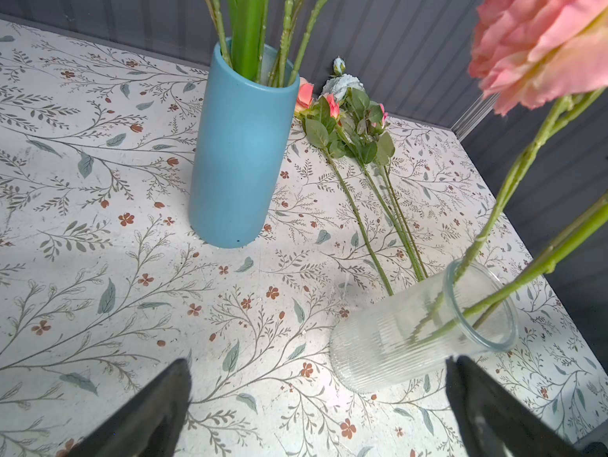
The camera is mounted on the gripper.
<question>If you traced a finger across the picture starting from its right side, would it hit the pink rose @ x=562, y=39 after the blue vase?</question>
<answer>no</answer>
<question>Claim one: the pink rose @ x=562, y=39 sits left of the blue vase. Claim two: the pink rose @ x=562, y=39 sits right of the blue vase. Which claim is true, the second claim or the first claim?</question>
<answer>the second claim</answer>
